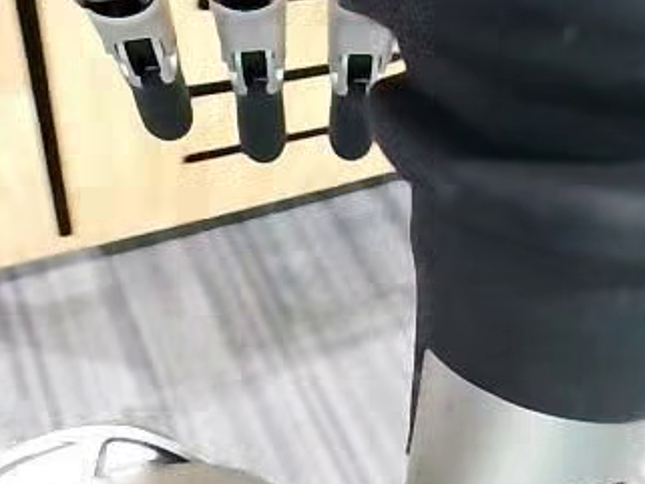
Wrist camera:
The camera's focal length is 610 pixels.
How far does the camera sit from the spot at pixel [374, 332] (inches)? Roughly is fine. 29 inches
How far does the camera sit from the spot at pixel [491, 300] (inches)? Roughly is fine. 3 inches
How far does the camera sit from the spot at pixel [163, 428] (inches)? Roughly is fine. 25 inches
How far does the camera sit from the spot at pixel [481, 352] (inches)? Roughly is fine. 3 inches
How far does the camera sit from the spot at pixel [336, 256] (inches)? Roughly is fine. 31 inches
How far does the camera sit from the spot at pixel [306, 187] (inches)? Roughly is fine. 30 inches
